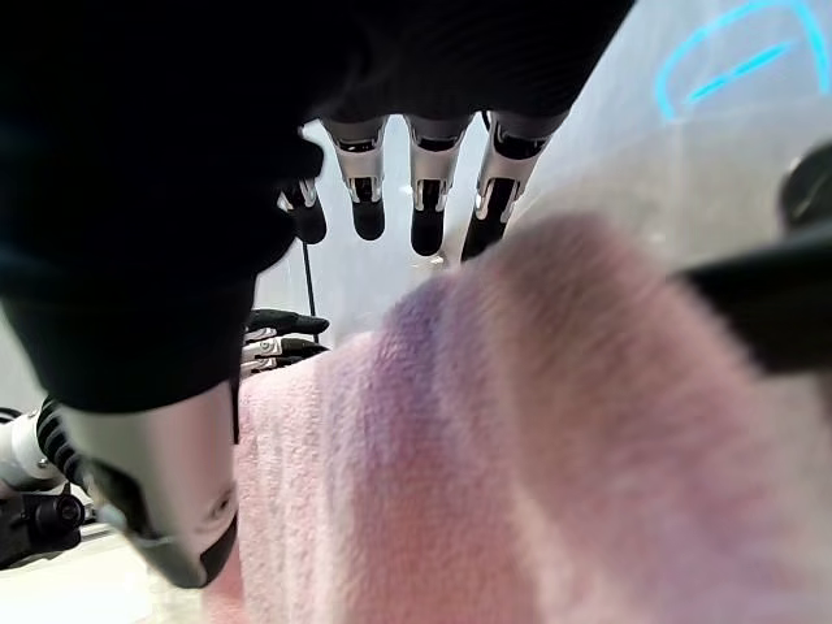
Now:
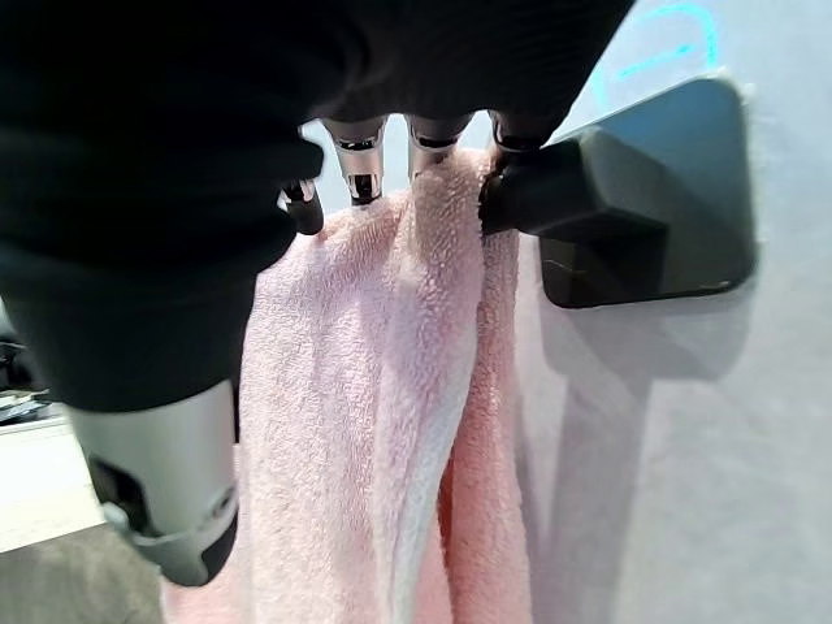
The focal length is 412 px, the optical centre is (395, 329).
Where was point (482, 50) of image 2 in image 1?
on the gripper
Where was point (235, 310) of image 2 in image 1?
on the gripper
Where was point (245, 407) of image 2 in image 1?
[312, 610]
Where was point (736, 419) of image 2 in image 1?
out of view
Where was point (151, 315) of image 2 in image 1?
on the gripper
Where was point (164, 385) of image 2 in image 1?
on the gripper
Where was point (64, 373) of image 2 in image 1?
on the gripper
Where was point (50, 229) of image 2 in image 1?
on the gripper
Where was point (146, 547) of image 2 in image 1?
on the gripper
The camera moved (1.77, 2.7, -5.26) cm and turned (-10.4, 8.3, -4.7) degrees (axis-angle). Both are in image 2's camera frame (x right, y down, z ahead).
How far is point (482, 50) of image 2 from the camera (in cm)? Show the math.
Same point in image 1: it moves with the camera, so can't triangulate
Estimated depth ≈ 7.1 cm
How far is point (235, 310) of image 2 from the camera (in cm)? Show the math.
Same point in image 1: it moves with the camera, so can't triangulate
Estimated depth ≈ 6.6 cm
